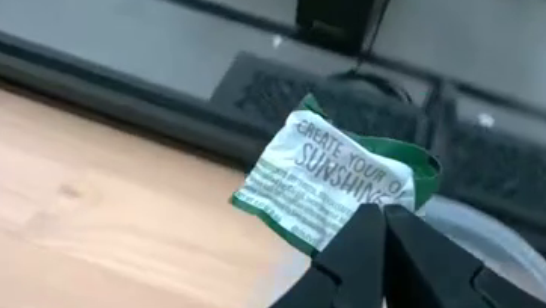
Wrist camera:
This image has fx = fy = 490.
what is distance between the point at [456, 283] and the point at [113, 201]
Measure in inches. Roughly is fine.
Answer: roughly 7 in
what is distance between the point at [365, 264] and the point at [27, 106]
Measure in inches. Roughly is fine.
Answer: roughly 9 in
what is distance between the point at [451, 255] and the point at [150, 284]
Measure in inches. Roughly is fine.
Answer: roughly 6 in
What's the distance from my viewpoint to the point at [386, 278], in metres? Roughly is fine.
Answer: roughly 0.09 m
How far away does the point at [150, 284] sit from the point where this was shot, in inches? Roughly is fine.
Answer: roughly 8 in
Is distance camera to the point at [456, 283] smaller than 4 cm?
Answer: no
